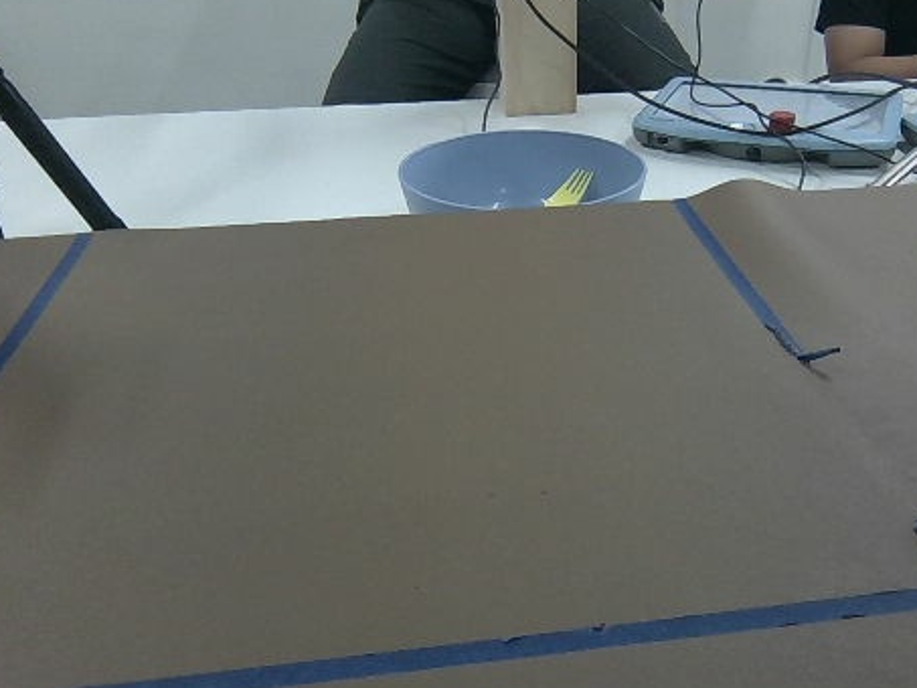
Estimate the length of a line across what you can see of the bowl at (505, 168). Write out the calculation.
Physical size ≈ 19.6 cm
Edge pixels: (399, 175), (644, 161)
Size in pixels = √((644 - 399)² + (175 - 161)²) = 245 px
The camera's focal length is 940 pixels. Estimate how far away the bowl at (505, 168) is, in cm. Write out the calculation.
Distance from the camera = focal length · physical size / size in pixels = 940 · 19.6 / 245 = 75.2 cm
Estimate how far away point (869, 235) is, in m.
0.61
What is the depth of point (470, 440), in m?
0.42
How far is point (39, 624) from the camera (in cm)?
32.6
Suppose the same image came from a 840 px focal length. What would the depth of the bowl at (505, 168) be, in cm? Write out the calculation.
Distance from the camera = focal length · physical size / size in pixels = 840 · 19.6 / 245 = 67.2 cm
